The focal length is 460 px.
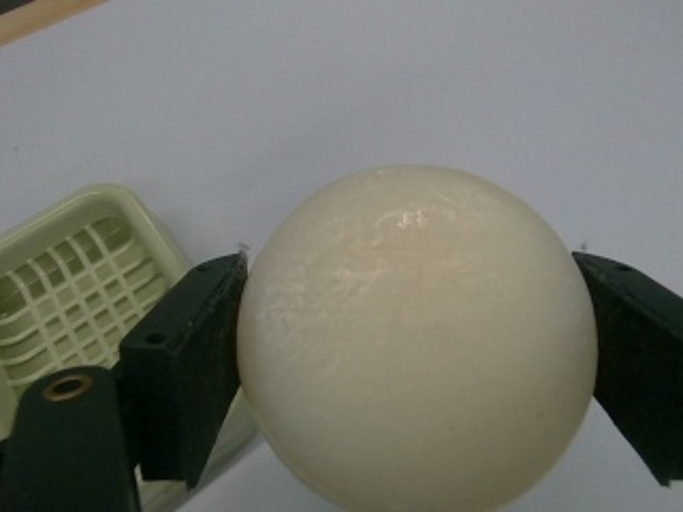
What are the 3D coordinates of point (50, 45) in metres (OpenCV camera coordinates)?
(-0.182, -0.132, 0.295)

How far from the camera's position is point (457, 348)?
0.232 feet

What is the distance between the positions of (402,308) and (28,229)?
0.610 feet

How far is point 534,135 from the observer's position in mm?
233

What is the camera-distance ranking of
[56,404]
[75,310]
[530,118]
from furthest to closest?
[530,118]
[75,310]
[56,404]

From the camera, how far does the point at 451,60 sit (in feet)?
0.856

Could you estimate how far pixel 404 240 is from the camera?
76 mm

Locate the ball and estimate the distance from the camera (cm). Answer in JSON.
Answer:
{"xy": [415, 329], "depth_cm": 7.2}

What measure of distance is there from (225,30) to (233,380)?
0.265 metres

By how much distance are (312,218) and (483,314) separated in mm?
33

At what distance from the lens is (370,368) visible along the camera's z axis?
0.071 metres

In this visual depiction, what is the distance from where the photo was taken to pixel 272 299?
7.9 cm

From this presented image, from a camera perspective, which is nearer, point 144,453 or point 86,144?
point 144,453

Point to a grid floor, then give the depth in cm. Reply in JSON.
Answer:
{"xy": [67, 289], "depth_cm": 19.9}

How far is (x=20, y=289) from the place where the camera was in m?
0.200

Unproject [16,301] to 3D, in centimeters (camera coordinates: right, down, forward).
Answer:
(-13.6, 1.9, 19.8)

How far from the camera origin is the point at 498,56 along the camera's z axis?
0.260m

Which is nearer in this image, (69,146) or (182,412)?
(182,412)

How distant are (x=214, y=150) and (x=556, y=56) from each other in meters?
0.197
